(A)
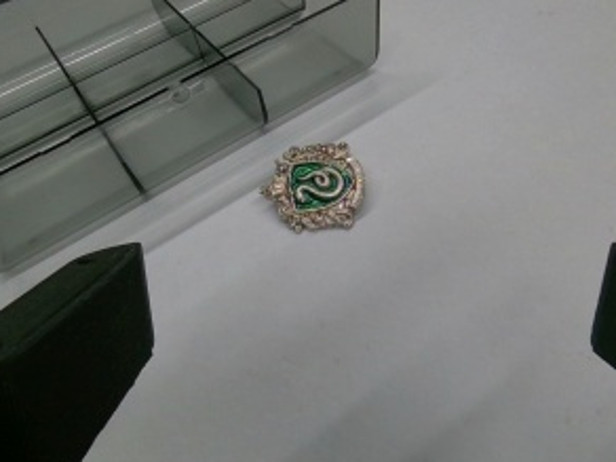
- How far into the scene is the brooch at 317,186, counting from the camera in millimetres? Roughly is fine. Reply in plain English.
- Estimated at 174 mm.
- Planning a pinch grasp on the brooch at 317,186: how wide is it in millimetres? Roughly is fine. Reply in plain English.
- Roughly 38 mm.
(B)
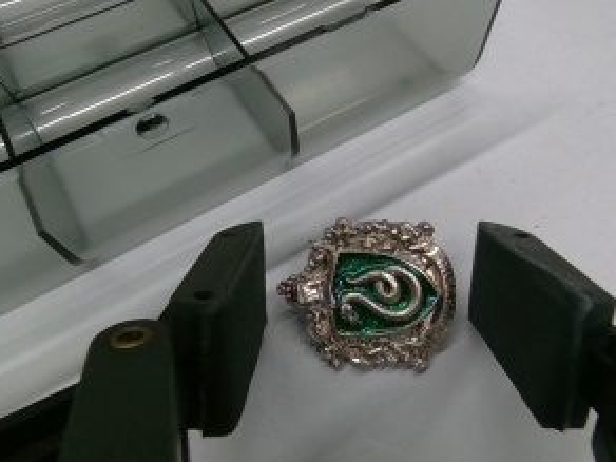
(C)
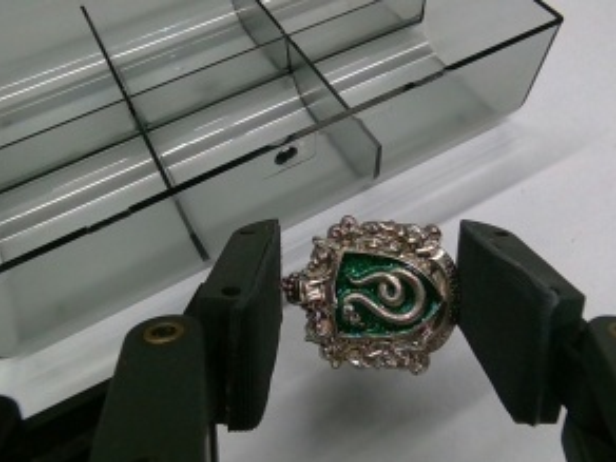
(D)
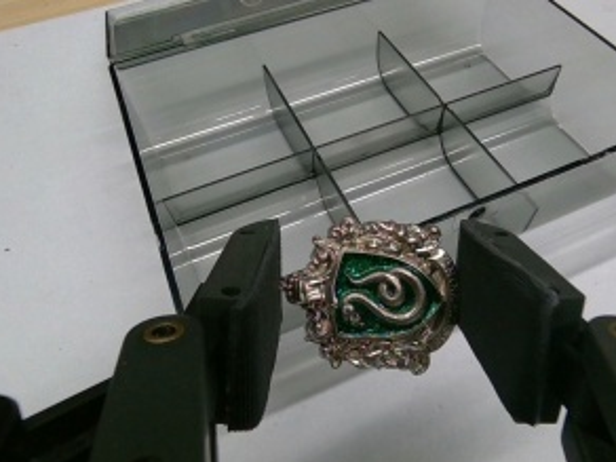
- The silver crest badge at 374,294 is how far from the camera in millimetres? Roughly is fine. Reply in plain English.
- Estimated at 91 mm.
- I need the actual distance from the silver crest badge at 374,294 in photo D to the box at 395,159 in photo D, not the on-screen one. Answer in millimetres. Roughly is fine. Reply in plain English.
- 121 mm
